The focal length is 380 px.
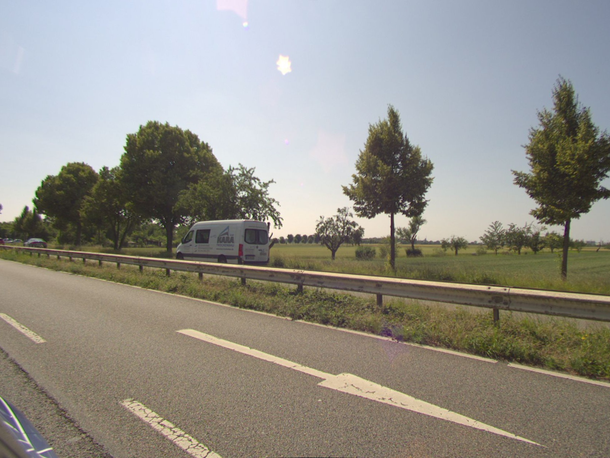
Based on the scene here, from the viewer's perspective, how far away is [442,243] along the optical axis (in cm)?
6696

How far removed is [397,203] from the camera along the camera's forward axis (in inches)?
968

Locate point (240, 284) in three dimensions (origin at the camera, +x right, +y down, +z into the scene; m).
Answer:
(-1.59, 1.34, 9.50)

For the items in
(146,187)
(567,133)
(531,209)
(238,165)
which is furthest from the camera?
(146,187)

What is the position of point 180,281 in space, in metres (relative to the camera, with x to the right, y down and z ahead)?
(-3.54, 1.43, 10.88)

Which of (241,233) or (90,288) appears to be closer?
(90,288)

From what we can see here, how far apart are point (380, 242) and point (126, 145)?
33943 millimetres

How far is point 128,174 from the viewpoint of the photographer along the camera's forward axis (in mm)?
38521

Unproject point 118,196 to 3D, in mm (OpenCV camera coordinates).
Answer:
(-20244, -3396, 41922)

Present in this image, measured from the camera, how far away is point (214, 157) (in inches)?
1648

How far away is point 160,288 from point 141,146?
3236 cm

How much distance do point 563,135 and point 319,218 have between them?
30172 millimetres

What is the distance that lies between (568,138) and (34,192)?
251 ft

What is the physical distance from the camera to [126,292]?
34.0 ft

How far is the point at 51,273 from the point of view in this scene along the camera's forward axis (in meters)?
16.1

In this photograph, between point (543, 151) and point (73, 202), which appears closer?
point (543, 151)

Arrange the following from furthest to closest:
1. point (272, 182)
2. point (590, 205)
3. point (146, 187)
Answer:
point (146, 187) > point (272, 182) > point (590, 205)

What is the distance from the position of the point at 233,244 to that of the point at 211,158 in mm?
24708

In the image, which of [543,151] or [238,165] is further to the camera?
[238,165]

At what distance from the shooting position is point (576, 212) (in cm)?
1632

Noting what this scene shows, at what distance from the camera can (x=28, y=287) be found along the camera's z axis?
11.5 m

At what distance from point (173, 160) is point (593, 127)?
35002mm

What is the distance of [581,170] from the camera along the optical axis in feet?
51.9
